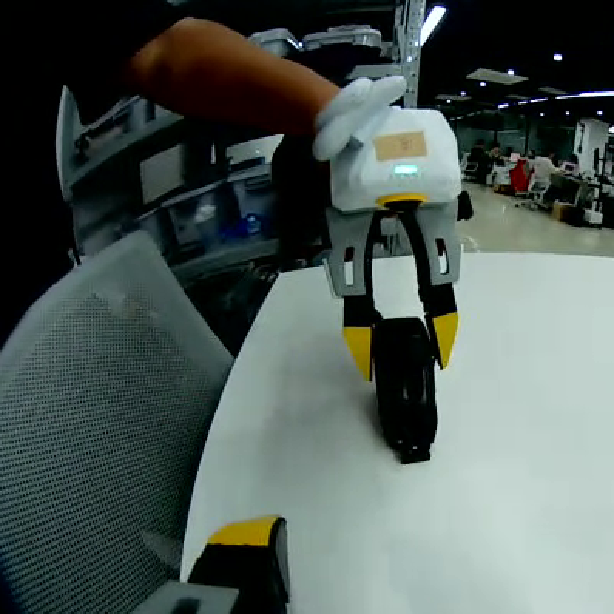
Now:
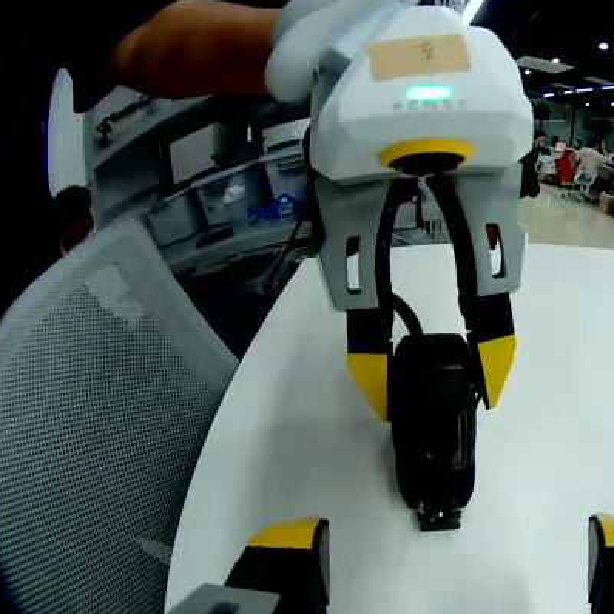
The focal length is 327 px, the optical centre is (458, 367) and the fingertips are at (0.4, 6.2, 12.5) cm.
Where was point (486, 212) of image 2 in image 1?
[435, 230]
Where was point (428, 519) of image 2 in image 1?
[406, 451]
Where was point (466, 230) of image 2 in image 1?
[423, 243]
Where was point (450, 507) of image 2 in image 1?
[422, 441]
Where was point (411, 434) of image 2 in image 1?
[390, 382]
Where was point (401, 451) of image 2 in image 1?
[382, 397]
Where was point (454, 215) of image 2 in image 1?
[414, 233]
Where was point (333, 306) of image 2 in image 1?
[335, 294]
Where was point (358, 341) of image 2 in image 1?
[352, 318]
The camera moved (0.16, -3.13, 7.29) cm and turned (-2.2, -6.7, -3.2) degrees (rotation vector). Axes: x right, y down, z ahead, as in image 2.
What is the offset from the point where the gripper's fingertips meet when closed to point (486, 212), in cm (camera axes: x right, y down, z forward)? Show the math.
In image 1: (435, 230)
Lens distortion: too large to triangulate
Estimated depth ≈ 13.2 cm
Right of the camera ≈ 1.2 cm
Down from the camera ≈ -6.9 cm
From the fingertips = (right, down, depth) - fingertips = (1.2, -6.9, 13.2) - (0.4, 6.2, 12.5) = (0.8, -13.1, 0.7) cm
Between the fingers? no
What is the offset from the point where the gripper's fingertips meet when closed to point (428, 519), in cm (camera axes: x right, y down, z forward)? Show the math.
In image 1: (406, 451)
Lens distortion: too large to triangulate
Estimated depth ≈ 17.4 cm
Right of the camera ≈ -1.8 cm
Down from the camera ≈ 8.8 cm
From the fingertips = (right, down, depth) - fingertips = (-1.8, 8.8, 17.4) - (0.4, 6.2, 12.5) = (-2.2, 2.6, 4.9) cm
Between the fingers? no
